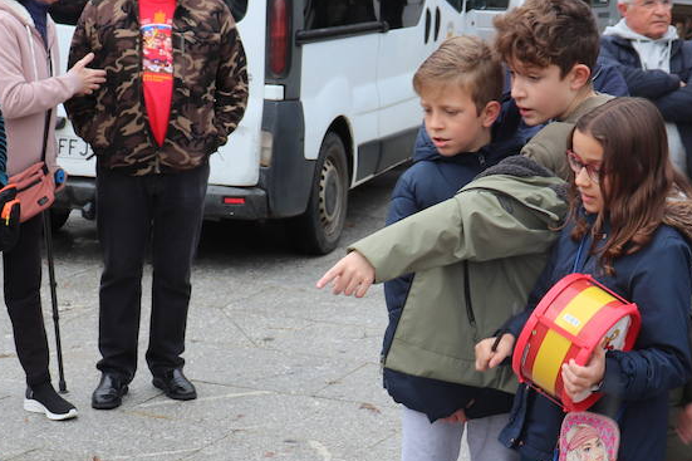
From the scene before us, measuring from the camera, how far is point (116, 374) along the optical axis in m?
6.49

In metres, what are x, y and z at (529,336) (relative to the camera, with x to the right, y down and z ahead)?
(0.42, 0.24, 3.44)

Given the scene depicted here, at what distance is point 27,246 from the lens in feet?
20.1

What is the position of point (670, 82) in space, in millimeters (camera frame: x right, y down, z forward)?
(1392, -635, 6561)

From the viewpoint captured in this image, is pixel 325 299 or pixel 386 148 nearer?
pixel 325 299

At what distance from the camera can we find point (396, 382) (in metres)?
3.92

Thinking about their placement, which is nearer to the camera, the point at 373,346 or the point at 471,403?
the point at 471,403

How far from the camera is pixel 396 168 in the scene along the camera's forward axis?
12.4 meters

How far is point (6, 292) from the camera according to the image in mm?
6152

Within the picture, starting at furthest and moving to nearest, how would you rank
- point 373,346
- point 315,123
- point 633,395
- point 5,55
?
point 315,123, point 373,346, point 5,55, point 633,395

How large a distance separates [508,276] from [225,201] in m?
4.97

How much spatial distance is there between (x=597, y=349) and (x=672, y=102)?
11.4 feet

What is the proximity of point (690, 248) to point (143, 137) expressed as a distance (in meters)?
3.35

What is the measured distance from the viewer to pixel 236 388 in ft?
22.3

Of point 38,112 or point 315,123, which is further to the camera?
point 315,123

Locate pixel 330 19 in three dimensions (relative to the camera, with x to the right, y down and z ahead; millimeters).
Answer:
(-87, -1265, 9305)

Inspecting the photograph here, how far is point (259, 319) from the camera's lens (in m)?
8.07

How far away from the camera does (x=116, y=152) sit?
6.48 metres

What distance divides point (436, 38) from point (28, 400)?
5957mm

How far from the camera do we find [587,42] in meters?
4.02

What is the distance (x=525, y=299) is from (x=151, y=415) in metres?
2.86

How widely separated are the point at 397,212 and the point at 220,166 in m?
4.72

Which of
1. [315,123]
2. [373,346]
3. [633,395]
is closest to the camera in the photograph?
[633,395]
